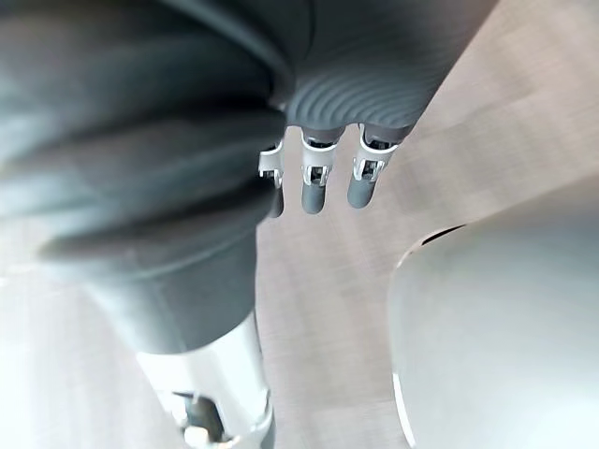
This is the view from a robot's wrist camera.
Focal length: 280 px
The spot at <175, 411> is at a depth of 7.7 cm.
Measured from the camera, the farther of the spot at <442, 385> and the spot at <368, 216> is the spot at <368, 216>.
Relative to the camera, the spot at <488, 401> sits at a depth of 7.6 cm.
